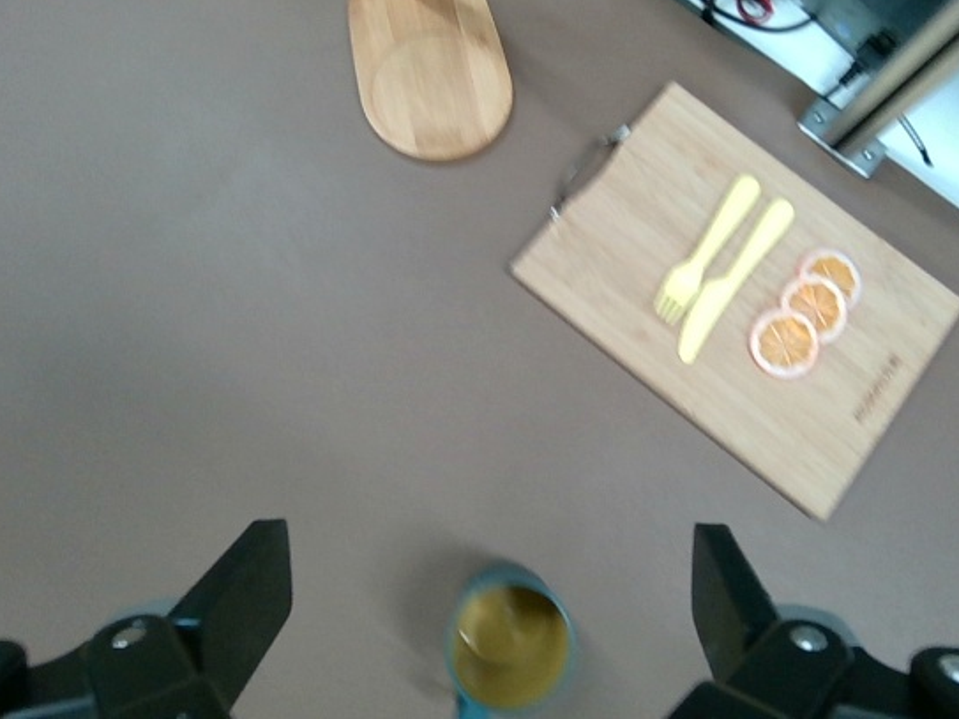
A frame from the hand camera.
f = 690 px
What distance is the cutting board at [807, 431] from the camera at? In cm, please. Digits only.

56.5

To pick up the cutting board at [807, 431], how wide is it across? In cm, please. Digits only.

32.5

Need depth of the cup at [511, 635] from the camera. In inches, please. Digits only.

20.5

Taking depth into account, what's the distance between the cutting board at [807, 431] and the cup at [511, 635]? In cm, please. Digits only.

28.8

